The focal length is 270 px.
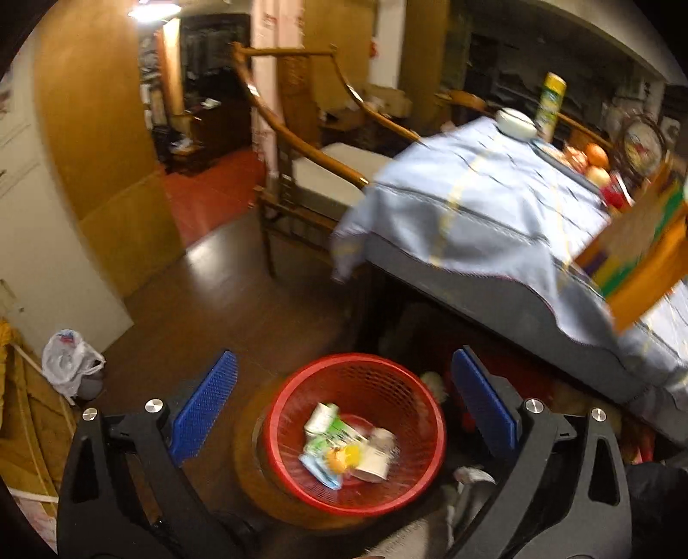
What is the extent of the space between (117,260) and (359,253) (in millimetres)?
1401

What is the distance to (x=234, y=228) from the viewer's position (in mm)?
1513

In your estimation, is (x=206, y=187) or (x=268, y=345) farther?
(x=206, y=187)

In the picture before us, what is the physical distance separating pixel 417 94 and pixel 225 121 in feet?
7.246

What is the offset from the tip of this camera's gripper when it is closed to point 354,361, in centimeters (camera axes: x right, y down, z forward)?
(1.2, 7.8, 20.4)

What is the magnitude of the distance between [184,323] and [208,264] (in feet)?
1.283

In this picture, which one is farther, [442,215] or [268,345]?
[268,345]

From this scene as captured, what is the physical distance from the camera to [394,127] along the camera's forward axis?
970mm

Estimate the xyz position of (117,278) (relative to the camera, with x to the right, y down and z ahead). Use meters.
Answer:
(-1.230, 0.016, 1.034)

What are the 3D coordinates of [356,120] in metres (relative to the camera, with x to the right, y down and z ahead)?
(0.084, -1.200, 1.805)

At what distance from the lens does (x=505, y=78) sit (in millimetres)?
3142

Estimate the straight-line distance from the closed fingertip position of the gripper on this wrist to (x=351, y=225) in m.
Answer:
0.175

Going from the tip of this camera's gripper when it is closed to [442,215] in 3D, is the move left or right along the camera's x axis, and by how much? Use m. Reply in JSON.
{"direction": "right", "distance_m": 0.094}

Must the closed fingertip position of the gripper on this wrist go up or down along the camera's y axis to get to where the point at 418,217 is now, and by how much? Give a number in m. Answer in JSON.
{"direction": "up", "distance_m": 0.092}

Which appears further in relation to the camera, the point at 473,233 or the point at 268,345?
the point at 268,345

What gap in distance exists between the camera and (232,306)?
108.4 cm

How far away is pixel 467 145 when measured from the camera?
0.390 meters

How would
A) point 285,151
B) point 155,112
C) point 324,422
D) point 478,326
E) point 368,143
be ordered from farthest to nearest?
point 155,112
point 368,143
point 285,151
point 324,422
point 478,326

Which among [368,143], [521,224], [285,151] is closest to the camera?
[521,224]

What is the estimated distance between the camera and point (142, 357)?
83.1cm

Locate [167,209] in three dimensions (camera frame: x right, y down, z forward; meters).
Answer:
(-0.984, -0.364, 1.191)

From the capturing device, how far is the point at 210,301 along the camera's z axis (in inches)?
43.05

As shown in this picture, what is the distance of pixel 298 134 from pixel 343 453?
1029 millimetres

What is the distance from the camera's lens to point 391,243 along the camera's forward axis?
266 millimetres

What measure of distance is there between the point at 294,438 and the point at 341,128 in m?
1.745

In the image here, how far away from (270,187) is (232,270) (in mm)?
557

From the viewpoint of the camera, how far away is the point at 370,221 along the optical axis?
27.4 cm
